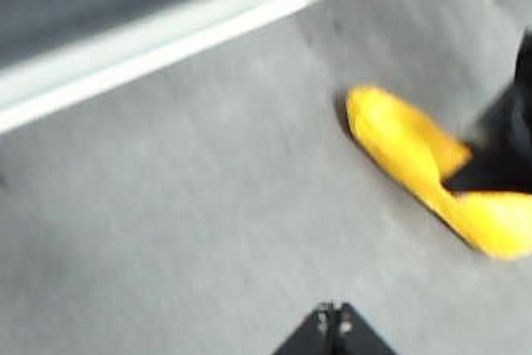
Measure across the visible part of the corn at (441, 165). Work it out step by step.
Actual size ≈ 3.9 cm
Opposite edges: (417, 198), (459, 142)
Size in pixels = √((459 − 417)² + (198 − 142)²) = 70 px
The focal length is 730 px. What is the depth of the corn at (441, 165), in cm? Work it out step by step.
Distance = focal length × actual size ÷ size in pixels = 730 × 3.9 ÷ 70 = 40.7 cm
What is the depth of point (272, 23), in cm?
42.9
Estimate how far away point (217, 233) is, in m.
0.36
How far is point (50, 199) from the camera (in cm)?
33.6
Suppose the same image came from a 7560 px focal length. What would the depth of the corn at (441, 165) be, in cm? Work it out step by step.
Distance = focal length × actual size ÷ size in pixels = 7560 × 3.9 ÷ 70 = 421.2 cm
